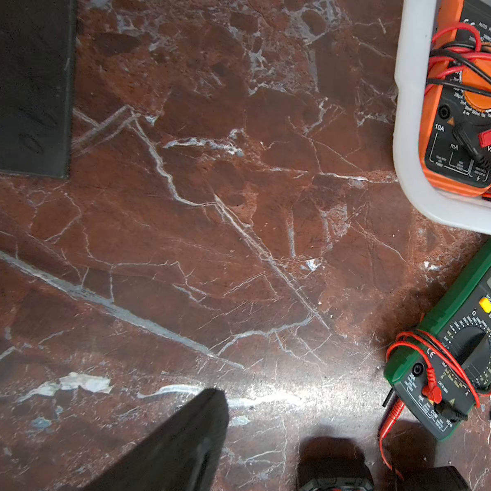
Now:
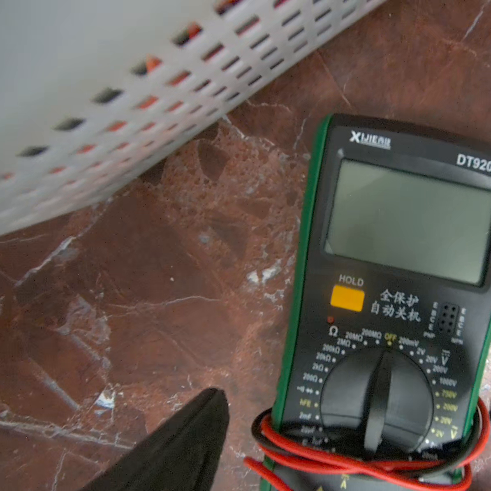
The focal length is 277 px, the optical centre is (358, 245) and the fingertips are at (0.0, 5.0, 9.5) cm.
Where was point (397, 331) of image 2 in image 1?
out of view
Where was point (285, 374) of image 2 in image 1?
[446, 317]
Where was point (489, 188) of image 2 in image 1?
out of view
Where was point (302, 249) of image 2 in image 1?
[478, 274]
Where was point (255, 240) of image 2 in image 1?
[438, 249]
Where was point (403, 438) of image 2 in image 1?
[470, 372]
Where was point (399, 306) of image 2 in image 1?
out of view
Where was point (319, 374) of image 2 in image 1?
[460, 325]
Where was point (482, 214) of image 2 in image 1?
out of view
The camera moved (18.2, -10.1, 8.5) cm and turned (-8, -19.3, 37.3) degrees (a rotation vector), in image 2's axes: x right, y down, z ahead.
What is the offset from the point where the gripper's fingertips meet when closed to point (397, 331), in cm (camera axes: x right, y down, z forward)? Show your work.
Same point in image 1: out of view, so can't triangulate
Depth ≈ 10.7 cm
Right of the camera ≈ 1.5 cm
Down from the camera ≈ 3.1 cm
From the fingertips = (right, down, depth) − fingertips = (1.5, 3.1, 10.7) − (0.0, 5.0, 9.5) = (1.5, -1.9, 1.2) cm
If I closed now, would that point be between the fingertips? no
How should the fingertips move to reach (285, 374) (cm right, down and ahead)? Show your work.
Same point in image 1: (446, 317)
Lens distortion: small
Without the rotation = (446, 317) rotated by (8, 19.3, -37.3) degrees = (578, 176)
Shift in x = 578 − 285 = 293 px
Pixels from centre = 578 − 358 = 220 px
Depth = (focal length × move right − pixels from centre × move ahead) / shift = (277 × 18.2 − 220 × 8.5) / 293 = (5041.4 − 1870) / 293 = 3171.4 / 293 = 10.8 cm
Right of the camera ≈ -2.8 cm
Down from the camera ≈ 4.7 cm
From the fingertips = (right, down, depth) − fingertips = (-2.8, 4.7, 10.8) − (0.0, 5.0, 9.5) = (-2.8, -0.3, 1.3) cm
If I closed now, would that point be between the fingertips? maybe
